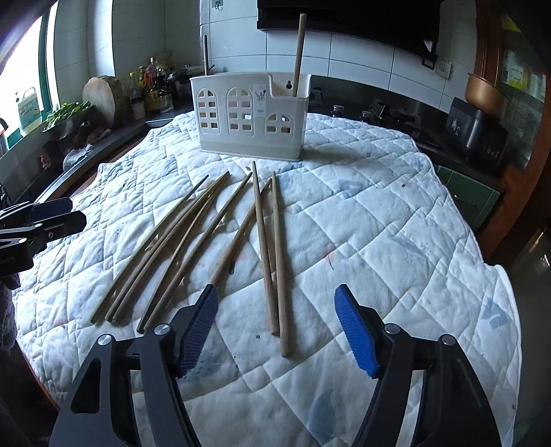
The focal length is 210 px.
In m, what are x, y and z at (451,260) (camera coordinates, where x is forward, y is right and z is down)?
(0.196, 0.221, 0.032)

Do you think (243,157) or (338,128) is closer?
(243,157)

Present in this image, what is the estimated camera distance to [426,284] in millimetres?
177

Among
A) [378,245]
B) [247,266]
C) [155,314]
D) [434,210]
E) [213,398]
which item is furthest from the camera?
[434,210]

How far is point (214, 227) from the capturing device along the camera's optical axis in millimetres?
221

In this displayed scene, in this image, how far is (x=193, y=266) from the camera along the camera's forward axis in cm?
18.8

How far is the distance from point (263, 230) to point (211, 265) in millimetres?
63

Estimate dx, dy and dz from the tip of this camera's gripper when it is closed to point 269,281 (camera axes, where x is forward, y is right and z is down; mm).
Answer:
(49, -5, 4)

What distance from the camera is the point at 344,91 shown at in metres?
0.87

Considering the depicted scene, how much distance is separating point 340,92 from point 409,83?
1.339 ft

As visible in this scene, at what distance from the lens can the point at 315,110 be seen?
0.68 meters

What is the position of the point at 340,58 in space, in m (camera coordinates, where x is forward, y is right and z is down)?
(0.761, 0.335, -0.892)

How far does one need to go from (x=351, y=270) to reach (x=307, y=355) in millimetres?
91

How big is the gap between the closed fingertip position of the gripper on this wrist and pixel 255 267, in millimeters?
66

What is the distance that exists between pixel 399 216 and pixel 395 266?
0.09 meters

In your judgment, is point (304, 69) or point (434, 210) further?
point (304, 69)

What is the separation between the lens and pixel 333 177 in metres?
0.30

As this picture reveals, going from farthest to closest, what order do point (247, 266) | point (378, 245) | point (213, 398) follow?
1. point (378, 245)
2. point (247, 266)
3. point (213, 398)

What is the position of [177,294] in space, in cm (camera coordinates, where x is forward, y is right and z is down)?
(16.8, -8.5, 5.4)

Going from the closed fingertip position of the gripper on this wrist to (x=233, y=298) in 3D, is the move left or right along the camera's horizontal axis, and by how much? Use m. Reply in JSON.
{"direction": "left", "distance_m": 0.035}

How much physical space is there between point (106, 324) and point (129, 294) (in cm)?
4.0

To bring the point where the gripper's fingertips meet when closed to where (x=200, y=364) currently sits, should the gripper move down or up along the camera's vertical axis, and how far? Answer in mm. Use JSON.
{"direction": "down", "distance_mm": 60}

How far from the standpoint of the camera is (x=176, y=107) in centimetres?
80.1

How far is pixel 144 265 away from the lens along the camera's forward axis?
0.598 feet

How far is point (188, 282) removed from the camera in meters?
0.18

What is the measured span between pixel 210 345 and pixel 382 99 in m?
1.22
